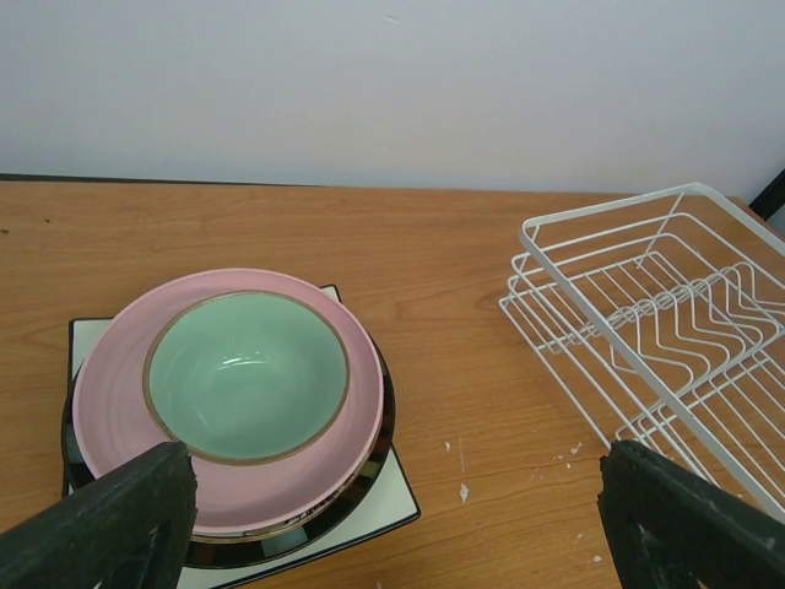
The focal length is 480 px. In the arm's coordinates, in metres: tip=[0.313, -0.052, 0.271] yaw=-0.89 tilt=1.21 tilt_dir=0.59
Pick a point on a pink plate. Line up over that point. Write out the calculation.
Pink plate: at (241, 500)
Spot straight below the gripper: below the image
Gap right in the image ≈ -0.048 m
Gap up in the image ≈ 0.073 m
Image right, in the arm's axes = (cos(yaw), sin(yaw)) = (cos(-0.89), sin(-0.89)) = (0.629, -0.777)
Image up, in the arm's axes = (-sin(yaw), cos(yaw)) = (0.777, 0.629)
Move = gap right * image right + gap up * image up = -0.048 * (0.629, -0.777) + 0.073 * (0.777, 0.629) = (0.027, 0.083) m
New position = tip + move = (0.313, -0.052) + (0.027, 0.083) = (0.340, 0.031) m
Length of the move = sqrt(0.027^2 + 0.083^2) = 0.087 m
Already lined up (within 0.02 m)? 0.087 >= 0.02, so no
